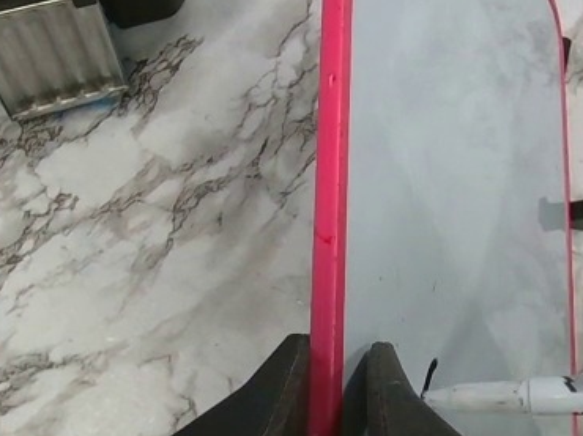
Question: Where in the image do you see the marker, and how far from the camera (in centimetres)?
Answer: x=530, y=394, 14.7 cm

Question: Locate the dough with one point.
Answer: Dough not found

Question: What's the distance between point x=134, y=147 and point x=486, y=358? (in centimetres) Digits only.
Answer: 24.4

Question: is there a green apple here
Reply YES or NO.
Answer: NO

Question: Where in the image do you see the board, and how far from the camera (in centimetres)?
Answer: x=451, y=133, 20.7 cm

